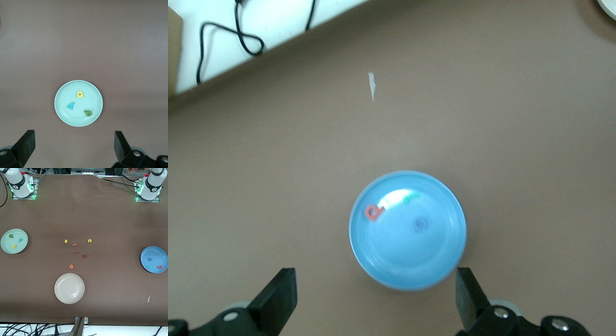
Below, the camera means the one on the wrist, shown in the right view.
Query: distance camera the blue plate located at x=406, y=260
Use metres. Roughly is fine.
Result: 0.47
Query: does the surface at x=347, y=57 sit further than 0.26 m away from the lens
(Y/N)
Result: Y
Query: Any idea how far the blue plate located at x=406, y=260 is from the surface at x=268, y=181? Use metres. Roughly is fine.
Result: 0.29
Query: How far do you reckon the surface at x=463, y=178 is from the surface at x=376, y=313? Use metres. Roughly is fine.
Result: 0.28
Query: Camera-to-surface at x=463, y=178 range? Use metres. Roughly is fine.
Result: 0.49
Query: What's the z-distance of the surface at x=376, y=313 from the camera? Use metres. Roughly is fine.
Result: 0.47
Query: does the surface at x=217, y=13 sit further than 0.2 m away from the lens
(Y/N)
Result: Y
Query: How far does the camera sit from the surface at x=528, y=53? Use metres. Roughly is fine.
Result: 0.50
